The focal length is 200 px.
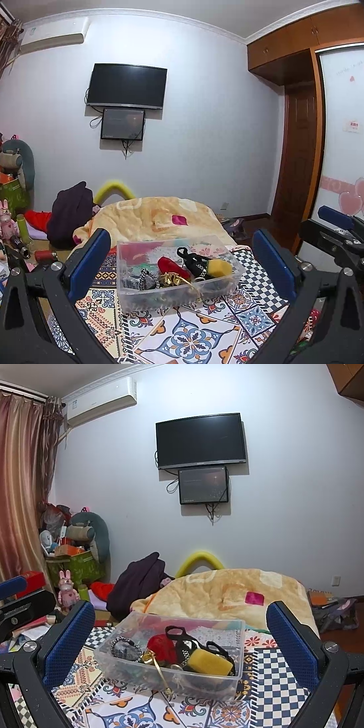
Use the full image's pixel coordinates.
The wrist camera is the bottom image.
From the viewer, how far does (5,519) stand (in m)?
1.35

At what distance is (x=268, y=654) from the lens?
364 mm

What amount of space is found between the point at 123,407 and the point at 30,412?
112.9 cm

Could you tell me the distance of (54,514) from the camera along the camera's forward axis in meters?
1.86

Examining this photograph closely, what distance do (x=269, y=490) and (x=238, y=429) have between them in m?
0.56

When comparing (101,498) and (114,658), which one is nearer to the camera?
(114,658)

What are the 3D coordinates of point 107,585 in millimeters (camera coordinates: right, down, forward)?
(-490, 257, 1275)

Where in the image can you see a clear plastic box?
[219, 680]

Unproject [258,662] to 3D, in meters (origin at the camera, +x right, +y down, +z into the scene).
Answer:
(0.156, 0.235, 0.349)

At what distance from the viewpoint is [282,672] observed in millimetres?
303

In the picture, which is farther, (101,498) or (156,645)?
(101,498)

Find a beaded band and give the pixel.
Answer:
(124, 647)

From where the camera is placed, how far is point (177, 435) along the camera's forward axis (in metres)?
1.55

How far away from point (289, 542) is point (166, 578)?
3.570 ft

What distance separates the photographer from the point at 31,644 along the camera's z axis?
2.63 inches

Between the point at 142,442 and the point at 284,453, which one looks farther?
the point at 142,442

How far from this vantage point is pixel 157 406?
1.60 metres

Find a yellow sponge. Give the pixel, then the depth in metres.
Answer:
[210,662], 0.270 metres

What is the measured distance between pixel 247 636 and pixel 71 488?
2239mm

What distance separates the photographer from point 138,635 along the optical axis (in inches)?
18.00
